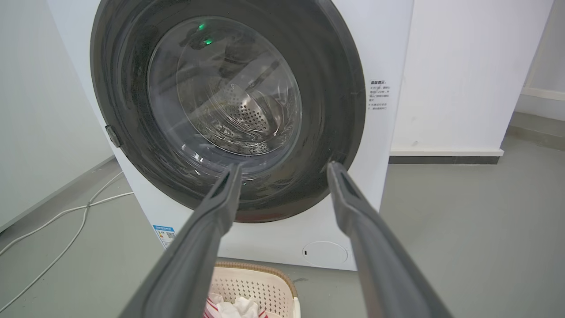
### Length of the straight line joining the spot at pixel (x=259, y=219) and the spot at pixel (x=178, y=302) (centimetres)? Round it. Number only.
44

### Tell me how far it is between the spot at pixel (x=117, y=281) and the spot at pixel (x=172, y=176). I need it in centimetres. Round it. Number only.
48

### Which one is closer to the lens, the spot at pixel (x=418, y=156) or the spot at pixel (x=427, y=252), in this image?
spot at pixel (x=427, y=252)

